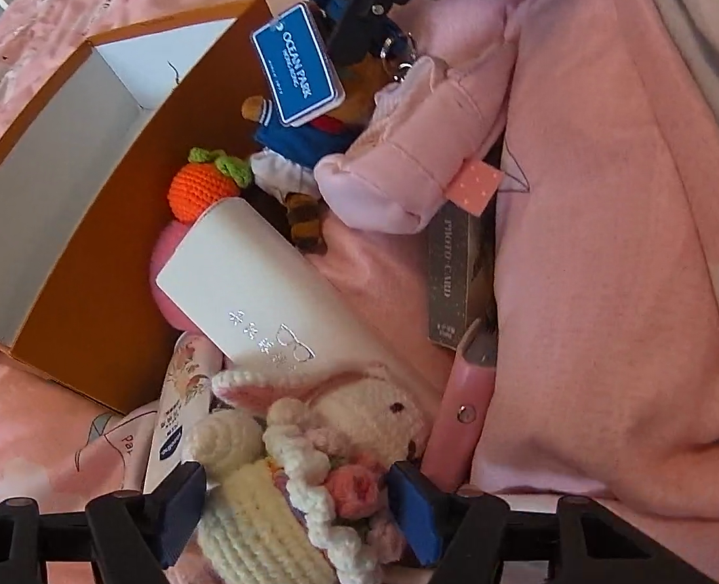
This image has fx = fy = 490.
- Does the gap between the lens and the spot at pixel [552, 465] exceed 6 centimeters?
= Yes.
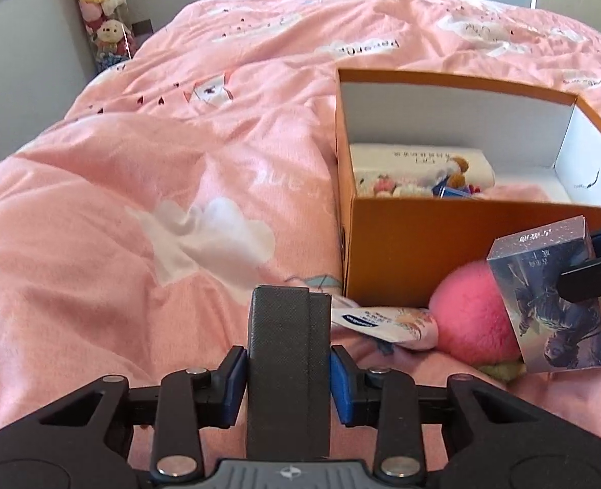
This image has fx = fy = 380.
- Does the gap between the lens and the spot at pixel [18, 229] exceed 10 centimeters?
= Yes.
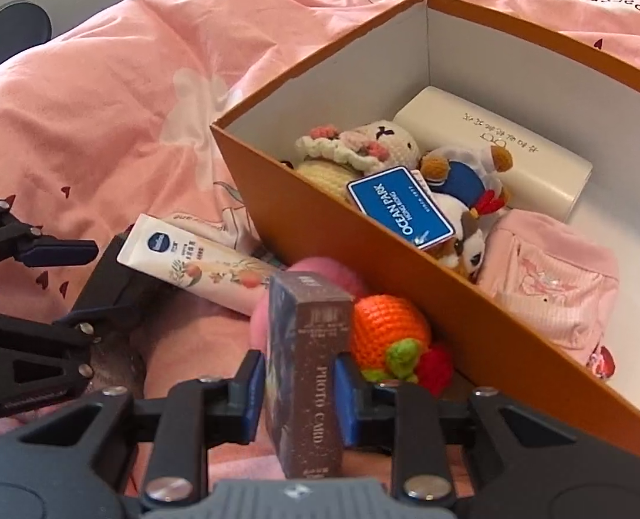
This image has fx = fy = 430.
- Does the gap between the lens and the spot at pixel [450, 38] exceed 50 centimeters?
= No.
